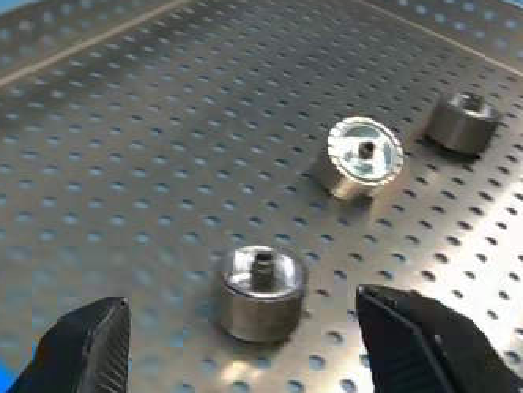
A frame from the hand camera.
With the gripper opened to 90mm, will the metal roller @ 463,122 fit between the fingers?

yes

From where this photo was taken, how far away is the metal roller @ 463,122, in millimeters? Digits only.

348

